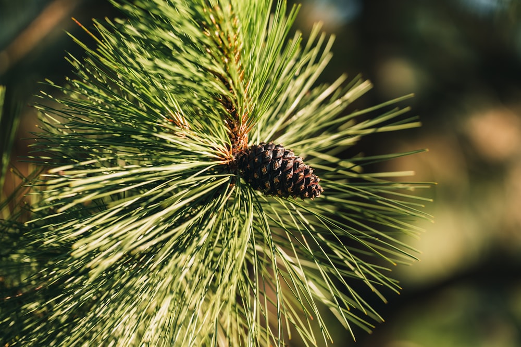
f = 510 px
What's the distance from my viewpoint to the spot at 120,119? 32.9 cm from the camera.
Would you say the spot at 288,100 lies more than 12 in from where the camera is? Yes.
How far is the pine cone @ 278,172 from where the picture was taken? I'd estimate 33.7 cm.
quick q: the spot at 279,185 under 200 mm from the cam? No.
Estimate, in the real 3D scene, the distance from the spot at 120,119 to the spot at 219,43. 8.1 cm
